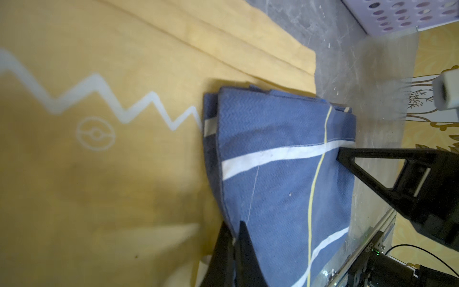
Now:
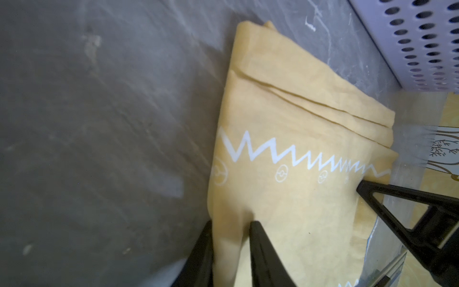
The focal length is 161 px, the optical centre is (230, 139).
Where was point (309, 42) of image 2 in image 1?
out of view
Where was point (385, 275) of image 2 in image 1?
[378, 230]
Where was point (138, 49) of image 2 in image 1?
out of view
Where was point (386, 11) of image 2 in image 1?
out of view
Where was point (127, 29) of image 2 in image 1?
out of view
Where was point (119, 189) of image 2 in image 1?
out of view
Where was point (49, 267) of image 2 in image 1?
out of view
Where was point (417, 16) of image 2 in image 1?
out of view
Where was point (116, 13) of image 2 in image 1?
out of view
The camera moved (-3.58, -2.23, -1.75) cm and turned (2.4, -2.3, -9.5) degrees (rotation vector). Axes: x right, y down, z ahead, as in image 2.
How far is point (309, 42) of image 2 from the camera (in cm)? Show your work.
Match in image 1: out of view, so can't triangulate
Depth by eye ≈ 11.5 cm
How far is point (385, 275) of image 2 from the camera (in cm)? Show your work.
Match in image 1: (378, 230)
Lens distortion: small, but non-square pixels can throw off triangulation
Depth by eye ≈ 38.9 cm
